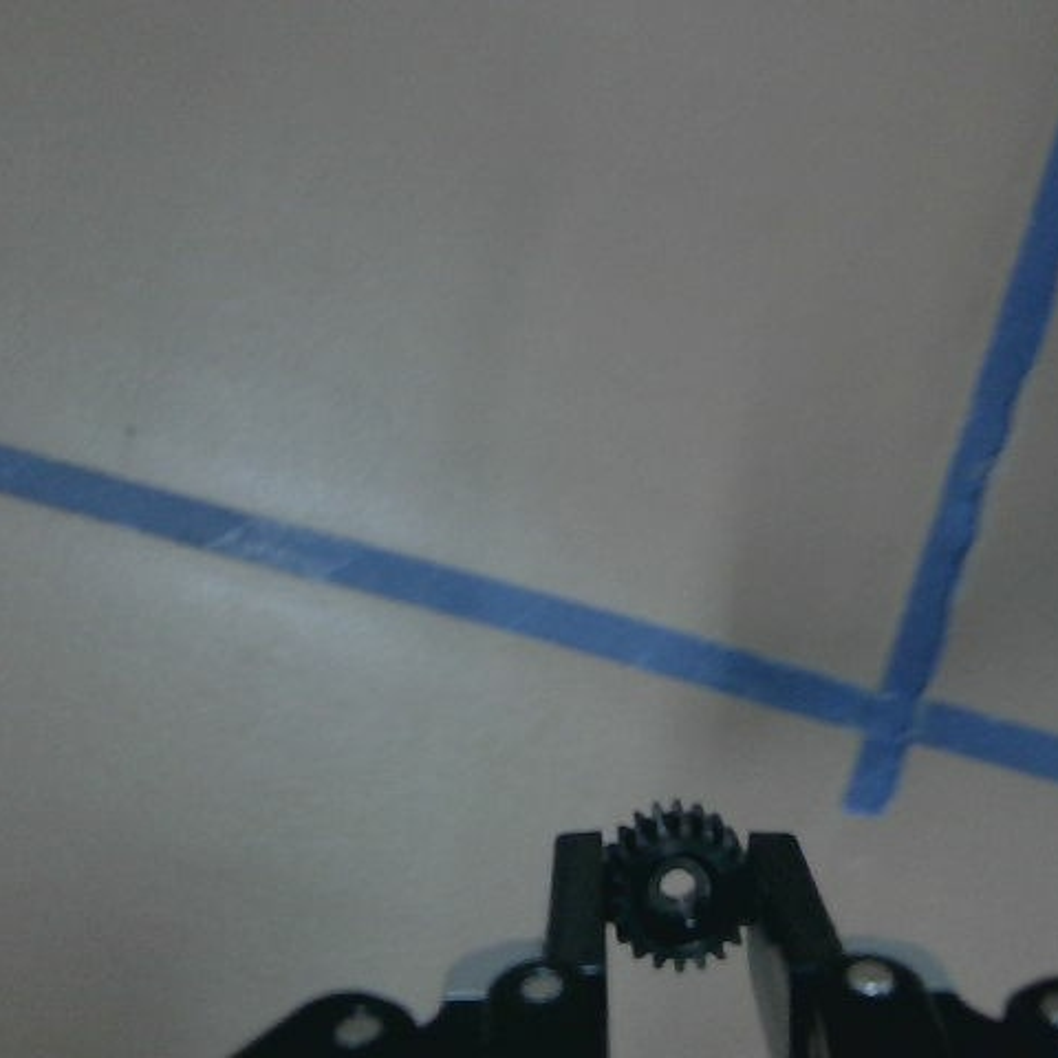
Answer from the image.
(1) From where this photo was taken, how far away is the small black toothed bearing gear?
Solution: 146 mm from the camera.
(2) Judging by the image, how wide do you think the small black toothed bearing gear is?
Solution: 19 mm
